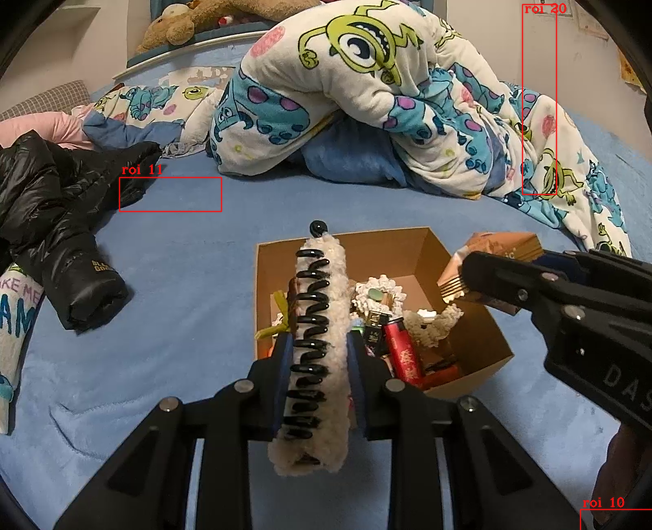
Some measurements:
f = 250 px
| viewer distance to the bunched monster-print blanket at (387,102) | 0.352 metres. |
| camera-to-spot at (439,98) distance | 0.422 metres. |
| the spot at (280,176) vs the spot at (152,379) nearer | The spot at (152,379). |
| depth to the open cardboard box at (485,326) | 0.186 metres. |
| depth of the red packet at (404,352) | 0.193 metres. |
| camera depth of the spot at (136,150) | 0.532 metres. |
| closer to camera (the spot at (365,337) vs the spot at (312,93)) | The spot at (365,337). |
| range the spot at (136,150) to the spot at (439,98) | 0.825 metres. |
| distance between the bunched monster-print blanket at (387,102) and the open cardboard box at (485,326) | 0.383 metres. |
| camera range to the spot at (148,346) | 0.241 metres. |
